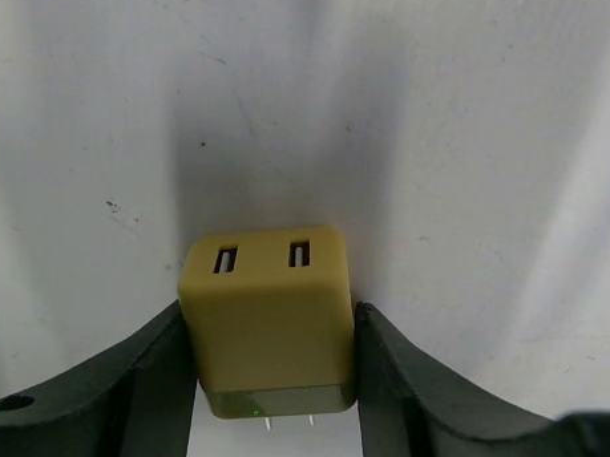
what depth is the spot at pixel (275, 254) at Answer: 0.124 m.
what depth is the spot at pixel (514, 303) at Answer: 0.150 m.
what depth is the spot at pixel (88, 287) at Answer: 0.147 m.
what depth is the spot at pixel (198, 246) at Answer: 0.132 m.
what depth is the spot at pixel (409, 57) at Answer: 0.114 m.
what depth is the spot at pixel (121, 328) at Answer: 0.155 m.
